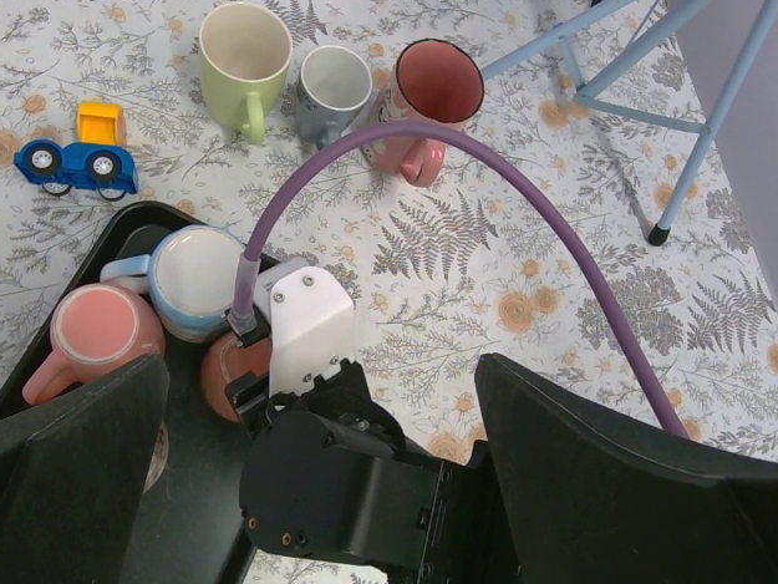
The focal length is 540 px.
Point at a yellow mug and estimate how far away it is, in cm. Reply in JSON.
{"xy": [243, 36], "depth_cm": 49.3}
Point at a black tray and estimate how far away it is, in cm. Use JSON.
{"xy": [188, 546], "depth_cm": 44.7}
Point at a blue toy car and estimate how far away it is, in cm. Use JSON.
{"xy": [86, 166], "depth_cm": 44.9}
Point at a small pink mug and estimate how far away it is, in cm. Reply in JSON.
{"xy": [433, 92], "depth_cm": 52.8}
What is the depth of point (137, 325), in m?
0.380
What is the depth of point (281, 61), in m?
0.485
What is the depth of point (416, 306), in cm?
55.1
